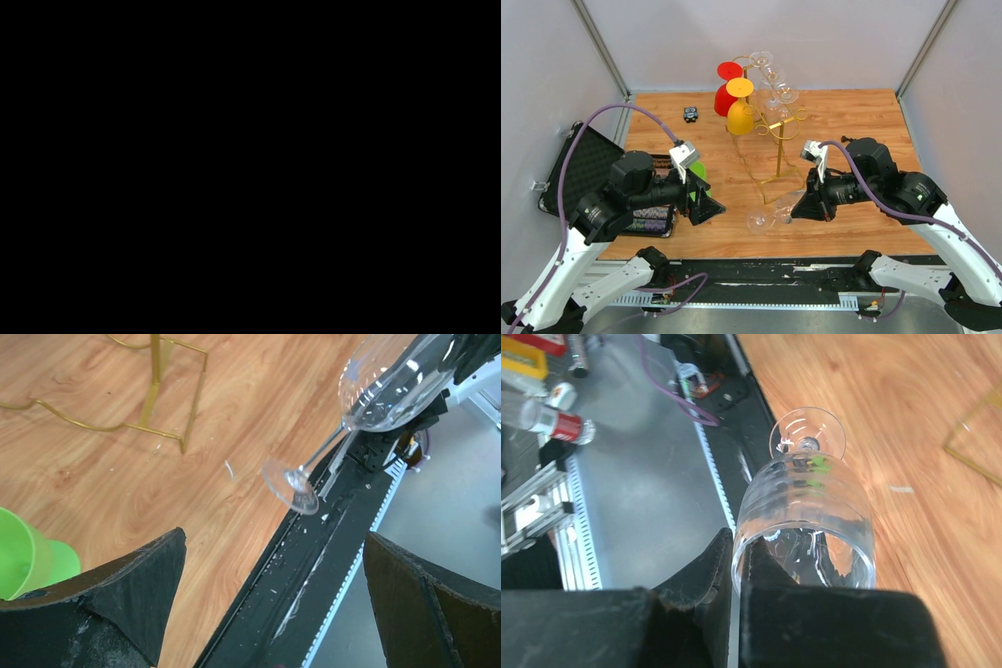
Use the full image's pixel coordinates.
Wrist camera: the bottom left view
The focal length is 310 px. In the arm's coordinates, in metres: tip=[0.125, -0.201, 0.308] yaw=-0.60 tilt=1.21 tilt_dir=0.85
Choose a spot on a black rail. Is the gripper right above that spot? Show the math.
Black rail: at (325, 562)
Where the gripper would land: (204, 574)
Offset right in the image ≈ 0.185 m
Offset up in the image ≈ 0.026 m
Image right, in the arm's axes = (cos(yaw), sin(yaw)) = (cos(-0.60), sin(-0.60)) = (0.825, -0.565)
Image up, in the arm's axes = (-sin(yaw), cos(yaw)) = (0.565, 0.825)
Move = offset right * image right + offset up * image up = 0.185 * (0.825, -0.565) + 0.026 * (0.565, 0.825) = (0.167, -0.083) m
Target = tip + move = (0.125, -0.201) + (0.167, -0.083) = (0.292, -0.284) m
Distance to move = sqrt(0.167^2 + (-0.083)^2) = 0.186 m
Lined up (within 0.02 m)? 0.186 >= 0.02, so no
